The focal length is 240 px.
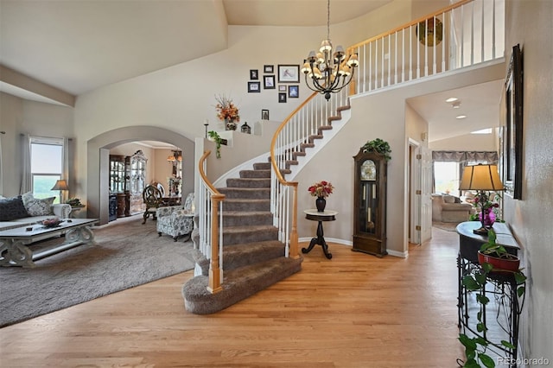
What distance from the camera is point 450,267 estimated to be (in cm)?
360

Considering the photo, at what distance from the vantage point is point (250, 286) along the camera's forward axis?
8.77 feet

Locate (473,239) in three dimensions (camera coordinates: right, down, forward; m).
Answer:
(1.64, 0.46, 2.03)

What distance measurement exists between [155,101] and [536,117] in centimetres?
675

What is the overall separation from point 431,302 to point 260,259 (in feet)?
6.43

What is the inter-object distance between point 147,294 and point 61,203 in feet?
16.1

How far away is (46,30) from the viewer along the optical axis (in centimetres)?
409

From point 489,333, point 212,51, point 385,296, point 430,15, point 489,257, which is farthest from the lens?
point 212,51

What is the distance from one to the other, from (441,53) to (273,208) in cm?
484

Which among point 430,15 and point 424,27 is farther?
point 424,27

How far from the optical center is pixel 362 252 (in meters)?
4.22

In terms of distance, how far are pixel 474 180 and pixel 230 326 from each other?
2500mm

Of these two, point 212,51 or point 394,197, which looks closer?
point 394,197

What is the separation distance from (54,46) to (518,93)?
6620mm

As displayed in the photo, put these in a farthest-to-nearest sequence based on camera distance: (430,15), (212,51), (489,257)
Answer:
(212,51)
(430,15)
(489,257)

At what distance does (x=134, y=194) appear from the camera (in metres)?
9.09

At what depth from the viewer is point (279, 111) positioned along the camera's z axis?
6172 millimetres

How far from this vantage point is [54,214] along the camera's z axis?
5.20 m

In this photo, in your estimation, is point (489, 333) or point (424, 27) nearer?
point (489, 333)

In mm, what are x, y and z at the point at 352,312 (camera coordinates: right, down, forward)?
(738, 1239, 2363)

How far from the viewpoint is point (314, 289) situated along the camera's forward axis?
2822 mm

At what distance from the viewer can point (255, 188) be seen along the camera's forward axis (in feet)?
14.8

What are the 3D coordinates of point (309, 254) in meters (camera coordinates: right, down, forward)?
(0.56, 1.18, 4.10)
